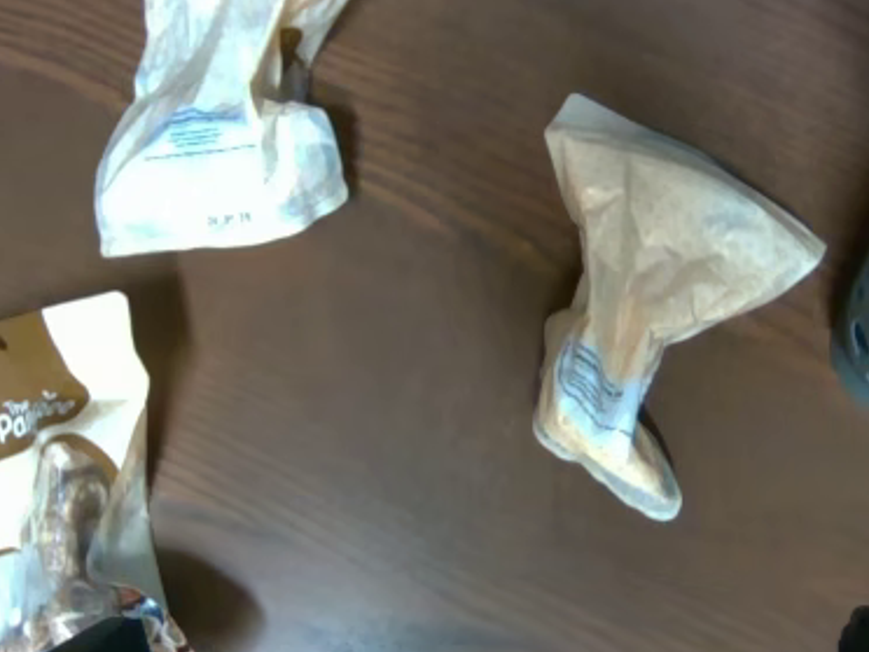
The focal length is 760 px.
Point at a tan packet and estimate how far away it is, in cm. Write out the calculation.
Pixel: (701, 251)
Edge pixels: (544, 442), (704, 156)
Span in the image = √((704 − 544)² + (442 − 156)²) = 328 px
True span ≈ 16.8 cm
Depth = focal length × true span / span in the image = 760 × 16.8 / 328 = 38.9 cm
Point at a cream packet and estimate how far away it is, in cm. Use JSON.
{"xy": [218, 171], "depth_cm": 36.2}
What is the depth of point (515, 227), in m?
0.411
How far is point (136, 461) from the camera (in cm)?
36.9
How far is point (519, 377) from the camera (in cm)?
40.0
